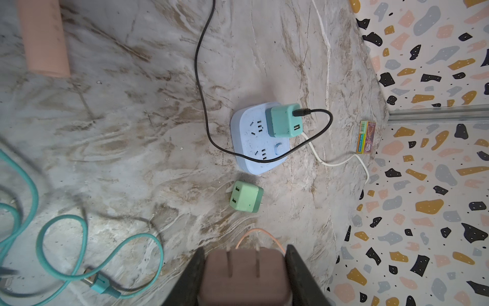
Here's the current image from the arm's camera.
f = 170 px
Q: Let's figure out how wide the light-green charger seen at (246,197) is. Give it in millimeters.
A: approximately 50 millimeters
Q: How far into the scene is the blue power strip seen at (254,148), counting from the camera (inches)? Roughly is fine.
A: approximately 10 inches
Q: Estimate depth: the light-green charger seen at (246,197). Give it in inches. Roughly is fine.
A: approximately 11 inches
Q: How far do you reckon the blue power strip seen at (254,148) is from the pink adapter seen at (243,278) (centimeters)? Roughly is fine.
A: approximately 19 centimeters
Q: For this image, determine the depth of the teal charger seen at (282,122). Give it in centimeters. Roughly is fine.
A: approximately 23 centimeters
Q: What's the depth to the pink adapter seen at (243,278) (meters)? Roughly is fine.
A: approximately 0.08 meters
